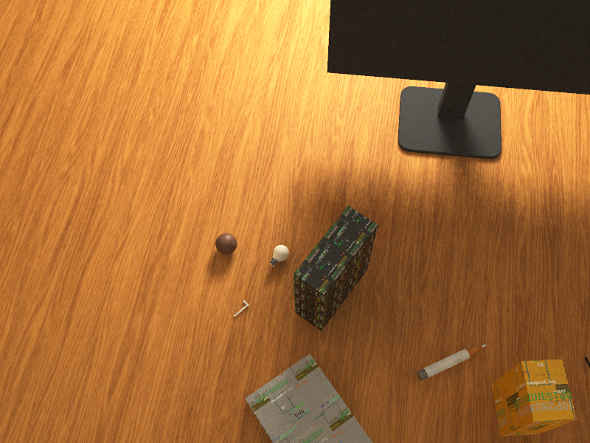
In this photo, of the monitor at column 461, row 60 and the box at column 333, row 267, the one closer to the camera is the box.
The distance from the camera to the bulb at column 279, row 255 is 1.23 m.
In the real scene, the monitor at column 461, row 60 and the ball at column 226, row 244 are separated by 0.57 m, point to point.
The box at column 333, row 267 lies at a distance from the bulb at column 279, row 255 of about 0.23 m.
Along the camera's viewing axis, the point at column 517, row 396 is 1.01 m out.
